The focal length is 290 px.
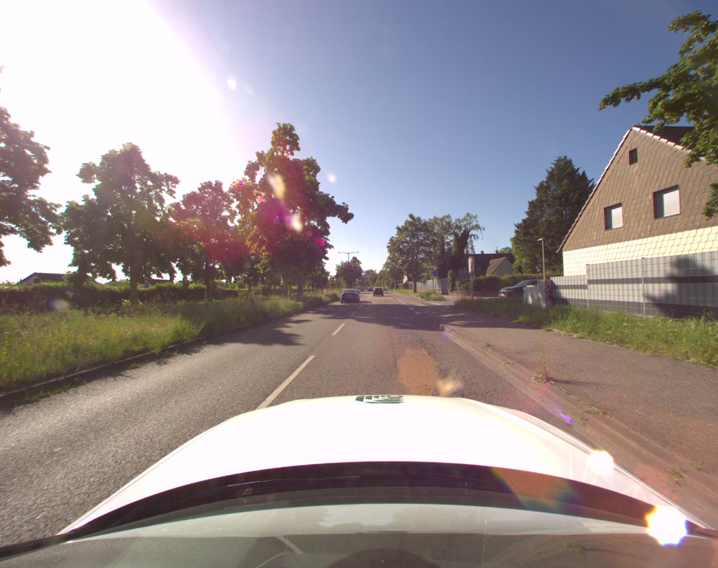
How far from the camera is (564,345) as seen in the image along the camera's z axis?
232 inches

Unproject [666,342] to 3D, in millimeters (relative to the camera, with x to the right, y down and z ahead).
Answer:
(5521, 1033, 4921)

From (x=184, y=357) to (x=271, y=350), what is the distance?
1.97m

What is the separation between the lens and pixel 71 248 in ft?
80.9

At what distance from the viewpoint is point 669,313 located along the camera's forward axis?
26.8 feet

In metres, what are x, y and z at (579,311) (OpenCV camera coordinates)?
(6.31, 0.79, 7.97)

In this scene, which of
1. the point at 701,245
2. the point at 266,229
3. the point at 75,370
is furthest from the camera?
the point at 266,229

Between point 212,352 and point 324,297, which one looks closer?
point 212,352

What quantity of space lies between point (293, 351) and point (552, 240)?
124 ft

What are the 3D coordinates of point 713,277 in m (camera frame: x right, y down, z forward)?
(9.18, -0.16, 7.01)

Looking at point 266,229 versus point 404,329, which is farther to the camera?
point 266,229

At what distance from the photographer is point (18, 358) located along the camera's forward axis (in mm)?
4939

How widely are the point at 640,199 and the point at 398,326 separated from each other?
38.8ft

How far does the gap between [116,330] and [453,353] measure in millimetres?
8224

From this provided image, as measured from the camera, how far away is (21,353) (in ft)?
18.8

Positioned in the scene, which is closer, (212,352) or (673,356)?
(673,356)

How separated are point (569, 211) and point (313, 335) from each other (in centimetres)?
3855

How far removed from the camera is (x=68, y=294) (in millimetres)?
25042

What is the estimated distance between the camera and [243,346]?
862cm

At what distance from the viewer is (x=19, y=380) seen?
15.9 feet

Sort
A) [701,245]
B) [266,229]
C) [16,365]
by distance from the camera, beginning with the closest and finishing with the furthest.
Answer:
1. [16,365]
2. [701,245]
3. [266,229]

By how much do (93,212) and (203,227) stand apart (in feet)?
40.5

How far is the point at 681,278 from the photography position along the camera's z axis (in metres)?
7.77
